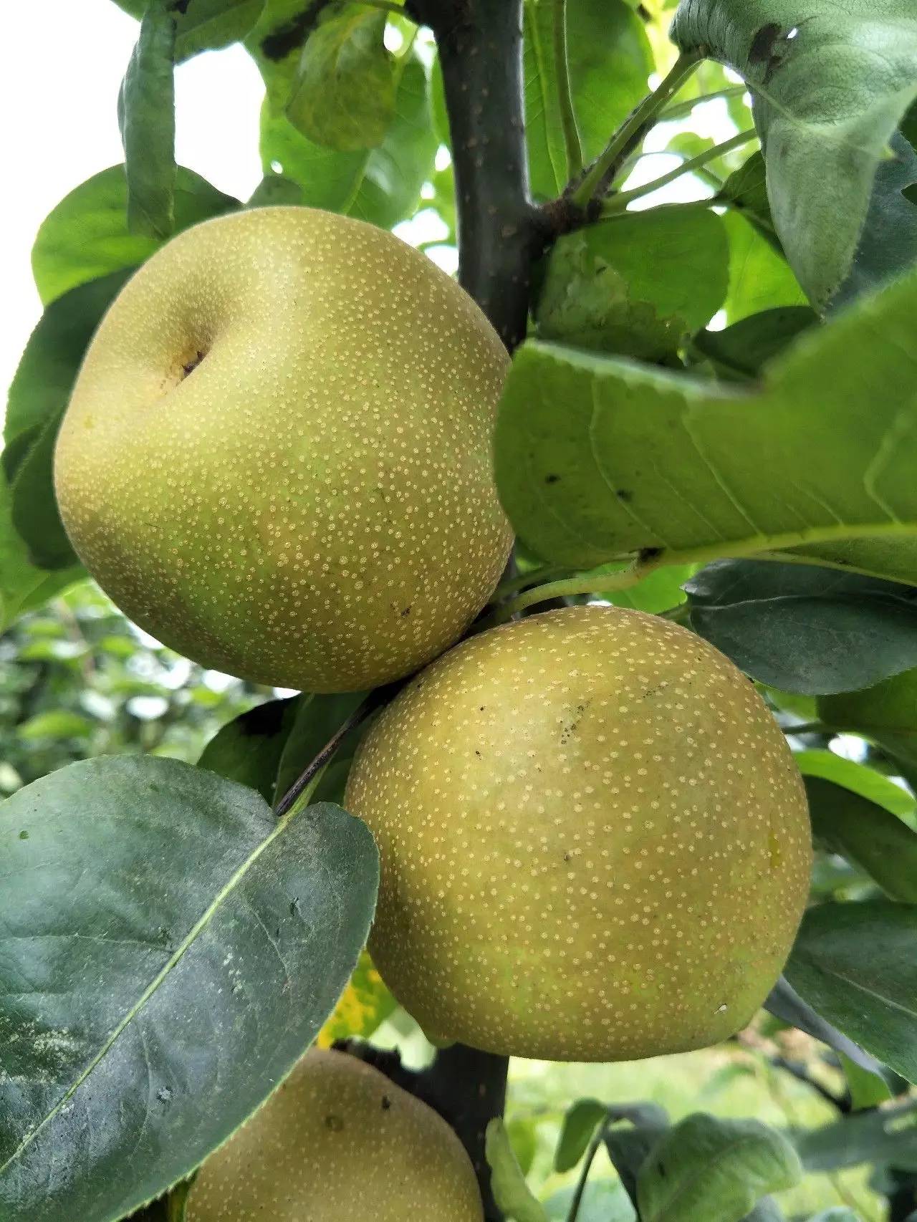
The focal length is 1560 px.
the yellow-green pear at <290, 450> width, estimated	0.086 meters
